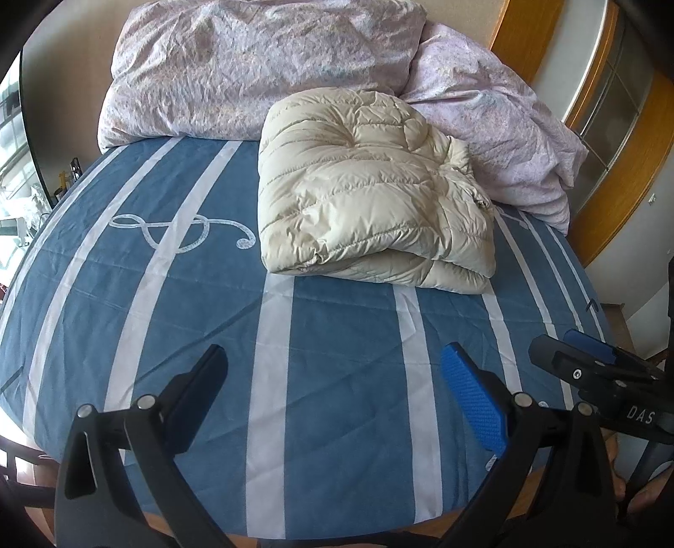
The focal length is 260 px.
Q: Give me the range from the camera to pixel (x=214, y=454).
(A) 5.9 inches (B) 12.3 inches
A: A
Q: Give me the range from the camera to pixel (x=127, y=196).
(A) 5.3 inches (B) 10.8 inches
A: B
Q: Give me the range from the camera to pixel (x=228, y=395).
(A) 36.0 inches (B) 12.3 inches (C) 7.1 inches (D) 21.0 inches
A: C
